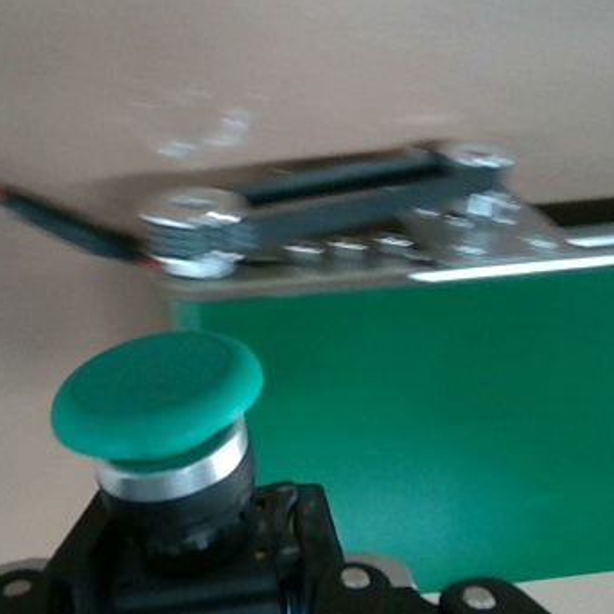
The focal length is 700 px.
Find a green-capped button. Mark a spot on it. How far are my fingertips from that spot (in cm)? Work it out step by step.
Where the fingertips would meet: pixel (209, 523), depth: about 16.4 cm
Green-capped button: pixel (153, 395), depth: about 12.9 cm
Forward = object depth - fingertip depth = 12.9 - 16.4 = -3.5 cm
Right of the fingertips: about -0.8 cm
Down from the fingertips: about -3.7 cm
Total distance = sqrt(forward^2 + right^2 + down^2) = sqrt((-3.5)^2 + (-0.8)^2 + (-3.7)^2) = 5.2 cm
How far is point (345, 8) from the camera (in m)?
0.247
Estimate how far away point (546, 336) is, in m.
0.234
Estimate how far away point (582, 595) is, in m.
0.410
